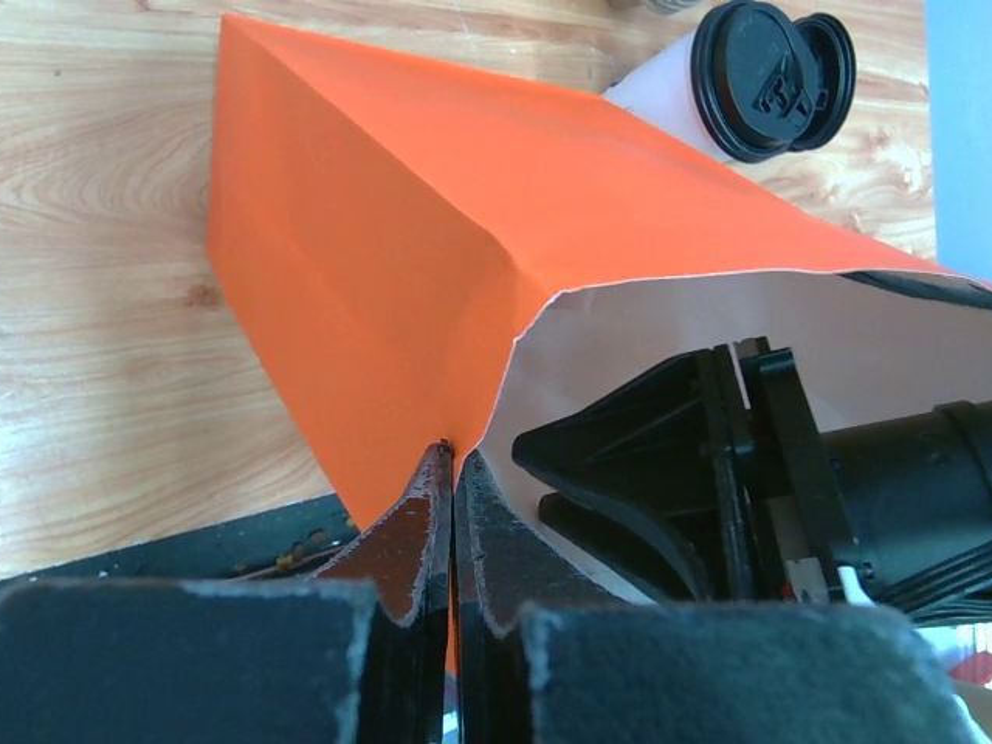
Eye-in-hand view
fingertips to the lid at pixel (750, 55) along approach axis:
292 mm
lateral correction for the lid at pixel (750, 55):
right 162 mm
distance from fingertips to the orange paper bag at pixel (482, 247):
47 mm
